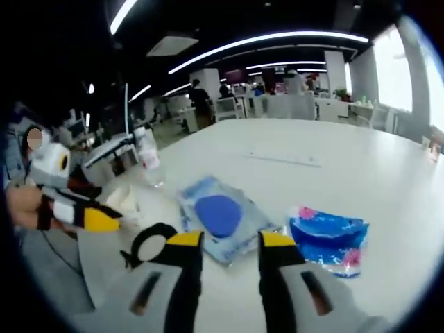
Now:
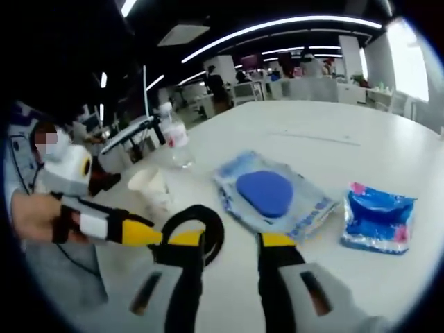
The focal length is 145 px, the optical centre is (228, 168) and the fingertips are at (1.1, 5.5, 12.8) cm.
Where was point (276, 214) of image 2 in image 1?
[222, 234]
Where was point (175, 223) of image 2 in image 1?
[144, 237]
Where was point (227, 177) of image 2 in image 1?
[189, 199]
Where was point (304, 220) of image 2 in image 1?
[243, 242]
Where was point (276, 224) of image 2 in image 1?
[220, 243]
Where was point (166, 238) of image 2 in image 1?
[136, 249]
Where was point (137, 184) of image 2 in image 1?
[115, 200]
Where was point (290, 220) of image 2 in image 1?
[233, 241]
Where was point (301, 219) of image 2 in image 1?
[241, 241]
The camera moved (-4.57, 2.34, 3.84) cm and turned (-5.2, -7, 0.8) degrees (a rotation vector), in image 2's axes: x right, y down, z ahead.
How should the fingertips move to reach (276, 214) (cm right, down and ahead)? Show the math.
Match in image 1: (222, 234)
Lens distortion: too large to triangulate
Depth by eye ≈ 18.1 cm
Right of the camera ≈ 6.4 cm
Down from the camera ≈ 6.1 cm
From the fingertips = (right, down, depth) - fingertips = (6.4, 6.1, 18.1) - (1.1, 5.5, 12.8) = (5.3, 0.6, 5.3) cm
Would the fingertips close on that exact spot? no
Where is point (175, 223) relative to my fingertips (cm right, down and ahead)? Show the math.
Match in image 1: (144, 237)
Lens distortion: too large to triangulate
Depth by eye ≈ 21.3 cm
Right of the camera ≈ -8.6 cm
Down from the camera ≈ 9.0 cm
From the fingertips = (right, down, depth) - fingertips = (-8.6, 9.0, 21.3) - (1.1, 5.5, 12.8) = (-9.7, 3.5, 8.5) cm
Would the fingertips close on that exact spot? no
